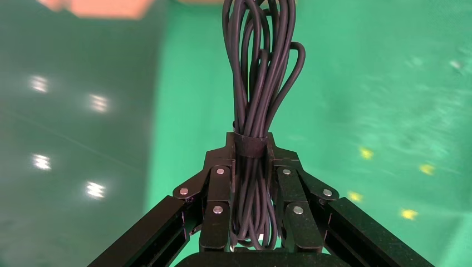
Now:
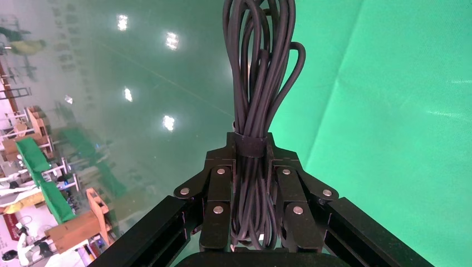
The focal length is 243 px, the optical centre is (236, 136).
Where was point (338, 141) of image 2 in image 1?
hidden
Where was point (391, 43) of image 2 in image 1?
hidden
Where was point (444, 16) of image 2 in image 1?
hidden
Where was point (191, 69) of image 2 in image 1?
[73, 137]
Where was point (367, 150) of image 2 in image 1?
hidden
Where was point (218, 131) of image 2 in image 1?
[107, 202]
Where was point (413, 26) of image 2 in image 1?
hidden
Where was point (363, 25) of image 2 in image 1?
[217, 94]
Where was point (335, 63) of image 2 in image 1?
[202, 127]
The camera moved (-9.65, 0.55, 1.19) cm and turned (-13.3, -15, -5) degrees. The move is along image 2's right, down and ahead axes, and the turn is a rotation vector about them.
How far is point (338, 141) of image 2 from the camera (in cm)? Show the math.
In image 1: hidden, so can't triangulate
Depth ≈ 39.9 cm
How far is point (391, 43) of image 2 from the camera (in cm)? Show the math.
In image 1: hidden, so can't triangulate
Depth ≈ 30.7 cm
